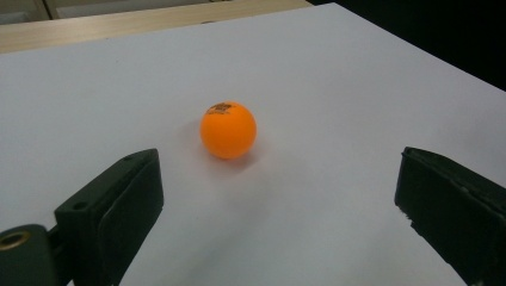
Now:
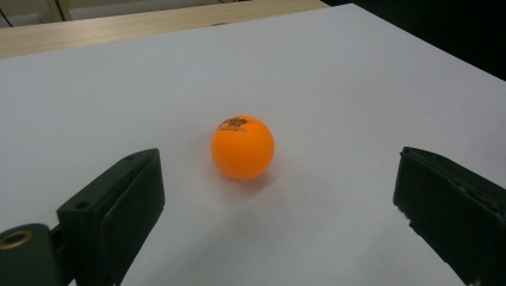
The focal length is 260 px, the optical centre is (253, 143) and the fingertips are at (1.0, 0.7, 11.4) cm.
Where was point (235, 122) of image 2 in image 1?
[221, 106]
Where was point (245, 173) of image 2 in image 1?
[230, 152]
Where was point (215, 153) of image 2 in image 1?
[203, 134]
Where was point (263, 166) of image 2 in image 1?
[246, 146]
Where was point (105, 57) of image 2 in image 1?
[100, 53]
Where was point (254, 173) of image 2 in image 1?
[238, 152]
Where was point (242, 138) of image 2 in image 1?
[227, 121]
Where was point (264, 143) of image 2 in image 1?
[247, 125]
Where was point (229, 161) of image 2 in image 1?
[216, 142]
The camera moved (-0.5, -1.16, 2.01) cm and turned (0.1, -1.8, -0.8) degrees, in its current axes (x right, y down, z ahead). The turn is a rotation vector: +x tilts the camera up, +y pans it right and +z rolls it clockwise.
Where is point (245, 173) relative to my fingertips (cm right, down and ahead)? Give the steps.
Match in image 1: (230, 152)
Lens distortion: small
With the camera's turn undone = (230, 152) rotated by (-0.1, 1.8, 0.8) degrees = (238, 152)
Disparity in y = 152 - 173 = -21 px
Pixels from centre = 152 - 143 = 9 px
Depth = (focal length * move down - pixels from centre * move ahead) / disparity = (260 * (-1.16) - 9 * 2.01) / (-21) = (-301.6 - 18.09) / (-21) = -319.69 / (-21) = 15.2 cm
Right of the camera = (x - centre x) * depth / focal length = (245 - 253) * 15.2 / 260 = -0.5 cm
Down from the camera = (y - centre y) * depth / focal length = (173 - 143) * 15.2 / 260 = 1.8 cm
From the fingertips = (right, down, depth) - fingertips = (-0.5, 1.8, 15.2) - (1.0, 0.7, 11.4) = (-1.5, 1.1, 3.8) cm
Is that point where the fingertips would close? no
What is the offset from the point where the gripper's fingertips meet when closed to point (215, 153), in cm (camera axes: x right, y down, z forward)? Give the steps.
Match in image 1: (203, 134)
Lens distortion: small
With the camera's turn undone = (203, 134) rotated by (-0.1, 1.8, 0.8) degrees = (212, 134)
Disparity in y = 134 - 153 = -19 px
Pixels from centre = 134 - 143 = -9 px
Depth = (focal length * move down - pixels from centre * move ahead) / disparity = (260 * (-1.16) - (-9) * 2.01) / (-19) = (-301.6 - (-18.09)) / (-19) = -283.51 / (-19) = 14.9 cm
Right of the camera = (x - centre x) * depth / focal length = (215 - 253) * 14.9 / 260 = -2.2 cm
Down from the camera = (y - centre y) * depth / focal length = (153 - 143) * 14.9 / 260 = 0.6 cm
From the fingertips = (right, down, depth) - fingertips = (-2.2, 0.6, 14.9) - (1.0, 0.7, 11.4) = (-3.2, -0.1, 3.5) cm
Is that point where the fingertips would close? no
